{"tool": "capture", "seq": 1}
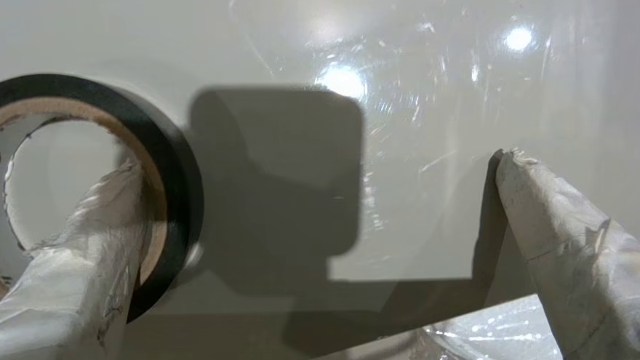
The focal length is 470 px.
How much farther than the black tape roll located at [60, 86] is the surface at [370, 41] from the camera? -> 2.6 cm
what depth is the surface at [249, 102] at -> 17.0 cm
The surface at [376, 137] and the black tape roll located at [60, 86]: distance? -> 10.8 cm
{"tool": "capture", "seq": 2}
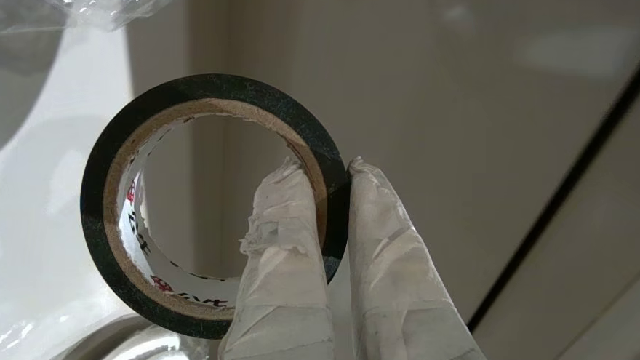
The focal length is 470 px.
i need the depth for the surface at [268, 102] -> 12.0 cm
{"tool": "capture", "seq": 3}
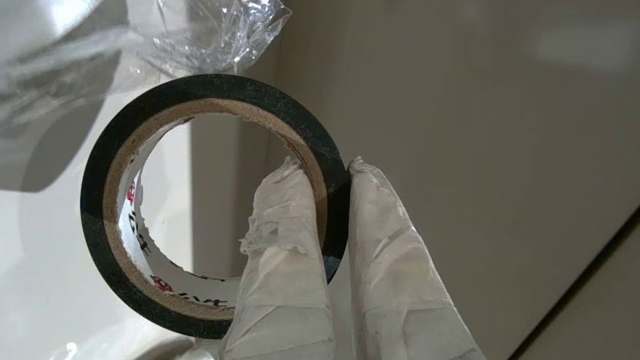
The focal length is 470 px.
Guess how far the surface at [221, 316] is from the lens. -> 13.2 cm
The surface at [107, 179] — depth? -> 12.1 cm
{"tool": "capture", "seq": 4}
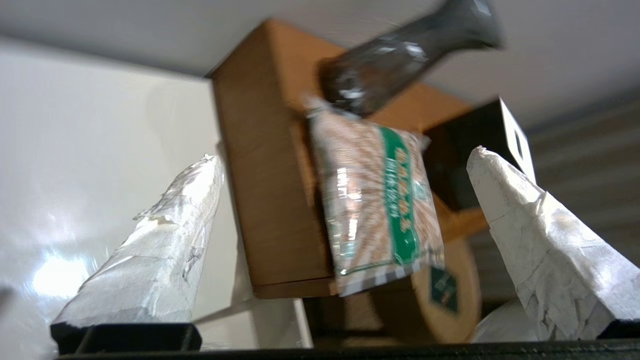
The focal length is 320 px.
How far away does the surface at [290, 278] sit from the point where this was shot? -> 39.1 cm
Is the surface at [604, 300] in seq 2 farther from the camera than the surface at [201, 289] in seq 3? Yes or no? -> Yes
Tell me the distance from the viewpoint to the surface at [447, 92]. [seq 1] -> 17.2 cm
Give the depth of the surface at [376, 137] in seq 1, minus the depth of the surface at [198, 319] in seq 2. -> 4.7 cm
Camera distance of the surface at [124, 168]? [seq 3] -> 12.3 cm
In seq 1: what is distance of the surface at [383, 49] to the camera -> 17.0 cm
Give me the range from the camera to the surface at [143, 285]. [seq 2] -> 12.3 cm
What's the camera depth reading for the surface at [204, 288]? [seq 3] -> 13.9 cm
